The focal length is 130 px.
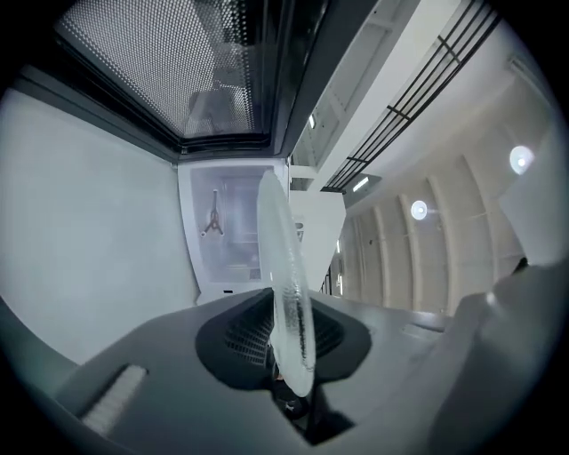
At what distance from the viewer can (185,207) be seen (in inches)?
10.19

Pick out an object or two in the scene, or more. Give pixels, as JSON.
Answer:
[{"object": "three-armed hub", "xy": [212, 215]}]

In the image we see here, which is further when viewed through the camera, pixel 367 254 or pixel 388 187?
pixel 367 254

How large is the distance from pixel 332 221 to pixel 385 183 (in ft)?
6.724

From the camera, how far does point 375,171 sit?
2.907 metres

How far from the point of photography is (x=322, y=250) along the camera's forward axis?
3093 millimetres

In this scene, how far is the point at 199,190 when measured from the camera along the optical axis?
0.831 feet

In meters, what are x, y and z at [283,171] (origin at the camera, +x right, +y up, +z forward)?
(0.004, 0.103, 0.243)

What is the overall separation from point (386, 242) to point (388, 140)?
3022 millimetres

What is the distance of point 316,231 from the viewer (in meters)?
3.076

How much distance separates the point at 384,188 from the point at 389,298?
343.4cm

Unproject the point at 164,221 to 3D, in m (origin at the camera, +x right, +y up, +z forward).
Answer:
(-0.230, 0.009, 0.218)

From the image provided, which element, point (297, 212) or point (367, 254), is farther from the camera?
point (367, 254)

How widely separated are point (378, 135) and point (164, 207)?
122.39 inches

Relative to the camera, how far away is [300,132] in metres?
0.143

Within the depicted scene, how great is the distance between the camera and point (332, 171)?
273.8 cm

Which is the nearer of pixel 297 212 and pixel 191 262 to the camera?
pixel 191 262

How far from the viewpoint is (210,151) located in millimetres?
185
